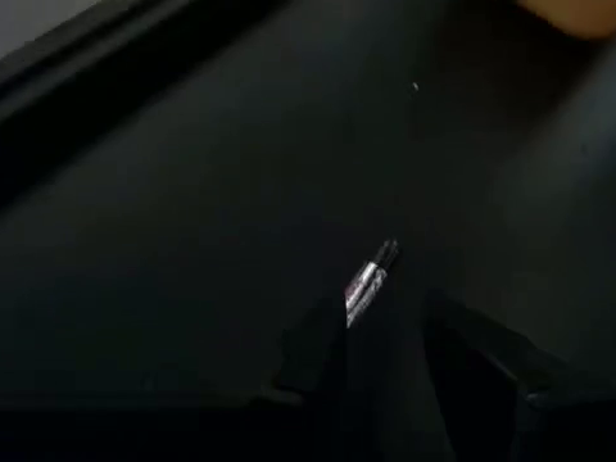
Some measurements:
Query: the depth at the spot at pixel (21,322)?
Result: Around 0.132 m.
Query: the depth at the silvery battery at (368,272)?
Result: Around 0.141 m.
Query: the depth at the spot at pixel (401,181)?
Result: Around 0.162 m.
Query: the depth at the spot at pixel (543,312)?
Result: Around 0.143 m.
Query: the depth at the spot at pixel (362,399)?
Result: Around 0.128 m.
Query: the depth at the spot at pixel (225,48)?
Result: Around 0.183 m.
